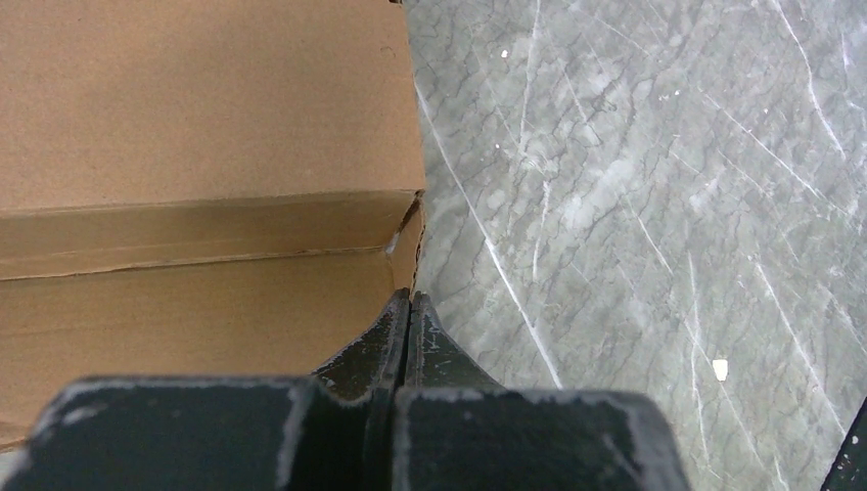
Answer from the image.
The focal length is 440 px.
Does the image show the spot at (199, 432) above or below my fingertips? In the image, the spot at (199, 432) is below the fingertips.
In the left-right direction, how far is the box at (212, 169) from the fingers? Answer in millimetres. Roughly 58 millimeters left.
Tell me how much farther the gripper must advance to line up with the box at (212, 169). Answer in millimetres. 18 millimeters more.
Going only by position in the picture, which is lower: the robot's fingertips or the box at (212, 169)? In the picture, the robot's fingertips appear lower than the box at (212, 169).
